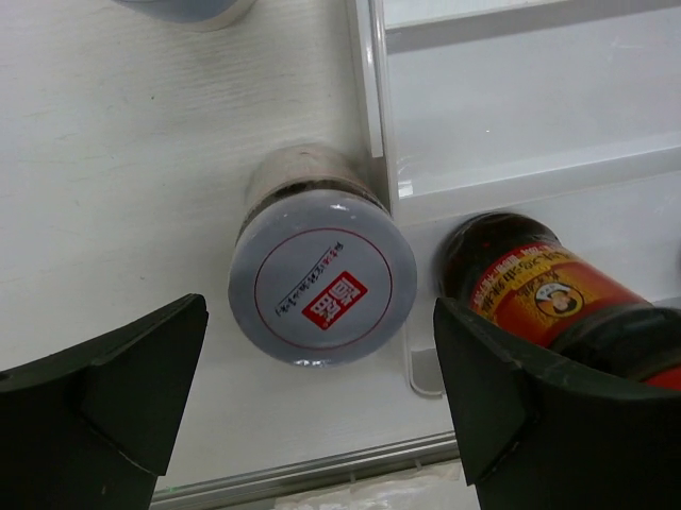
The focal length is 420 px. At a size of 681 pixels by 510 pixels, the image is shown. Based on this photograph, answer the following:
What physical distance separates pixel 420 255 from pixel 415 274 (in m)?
0.099

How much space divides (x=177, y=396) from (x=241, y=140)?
12.5cm

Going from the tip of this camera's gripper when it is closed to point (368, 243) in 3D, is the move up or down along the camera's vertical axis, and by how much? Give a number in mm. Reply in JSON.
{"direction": "up", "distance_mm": 21}

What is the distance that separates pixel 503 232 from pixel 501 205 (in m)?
0.030

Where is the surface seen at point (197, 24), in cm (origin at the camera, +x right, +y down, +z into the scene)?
(-5.2, -9.0, 15.9)

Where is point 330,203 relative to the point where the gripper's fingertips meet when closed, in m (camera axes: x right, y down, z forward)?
(0.005, -0.033, -0.025)

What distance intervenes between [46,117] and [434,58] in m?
0.179

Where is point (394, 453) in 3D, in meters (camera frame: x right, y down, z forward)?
(0.046, 0.144, 0.309)

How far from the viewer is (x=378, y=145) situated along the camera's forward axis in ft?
0.556

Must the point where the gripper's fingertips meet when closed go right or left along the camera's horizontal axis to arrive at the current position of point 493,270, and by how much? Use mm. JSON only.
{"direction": "right", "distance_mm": 77}

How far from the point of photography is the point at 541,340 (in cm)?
14.7

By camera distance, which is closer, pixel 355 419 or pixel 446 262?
pixel 446 262

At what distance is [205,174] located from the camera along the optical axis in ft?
0.676

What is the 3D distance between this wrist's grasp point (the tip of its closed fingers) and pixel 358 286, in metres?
0.022

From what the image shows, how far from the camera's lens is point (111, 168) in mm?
199

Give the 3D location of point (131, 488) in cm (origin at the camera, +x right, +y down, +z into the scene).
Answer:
(-4.8, 5.4, 9.8)

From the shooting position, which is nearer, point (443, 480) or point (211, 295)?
point (211, 295)

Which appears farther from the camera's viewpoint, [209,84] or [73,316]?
[73,316]

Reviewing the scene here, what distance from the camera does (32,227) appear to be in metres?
0.207

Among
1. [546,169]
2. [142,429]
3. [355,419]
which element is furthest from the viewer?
[355,419]

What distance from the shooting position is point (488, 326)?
0.110 metres

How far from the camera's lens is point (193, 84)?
188 mm

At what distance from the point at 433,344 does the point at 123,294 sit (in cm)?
18.3

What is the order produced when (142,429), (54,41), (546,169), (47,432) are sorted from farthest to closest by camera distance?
(546,169), (54,41), (142,429), (47,432)

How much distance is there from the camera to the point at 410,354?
0.220 m

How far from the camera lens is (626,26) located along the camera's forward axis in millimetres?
195

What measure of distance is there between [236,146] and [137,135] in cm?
4.6
